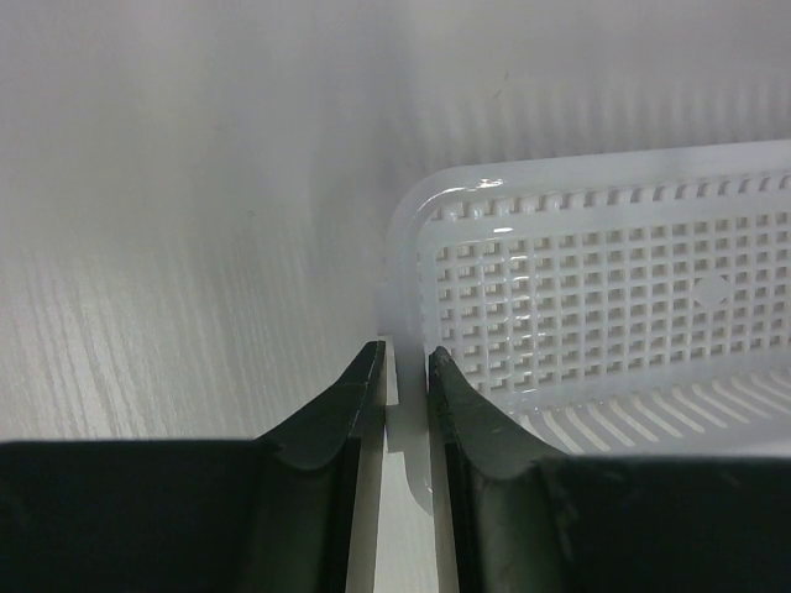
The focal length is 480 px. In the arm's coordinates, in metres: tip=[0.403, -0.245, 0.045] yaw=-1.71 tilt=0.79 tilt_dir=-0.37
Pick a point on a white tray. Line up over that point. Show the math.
White tray: pixel (606, 293)
Spot straight below the gripper: (389, 342)
Offset right in the image ≈ 0.085 m
Offset up in the image ≈ 0.016 m
Image right, in the arm's axes = (cos(yaw), sin(yaw)) = (cos(-1.71), sin(-1.71)) = (-0.139, -0.990)
Image up, in the arm's axes = (-sin(yaw), cos(yaw)) = (0.990, -0.139)
Move = offset right × image right + offset up × image up = 0.085 × (-0.139, -0.990) + 0.016 × (0.990, -0.139) = (0.004, -0.086) m
Goal = tip + move = (0.403, -0.245) + (0.004, -0.086) = (0.407, -0.331) m
Length of the move = √(0.004² + (-0.086)²) = 0.086 m
Already lined up (within 0.02 m)? 0.086 ≥ 0.02, so no
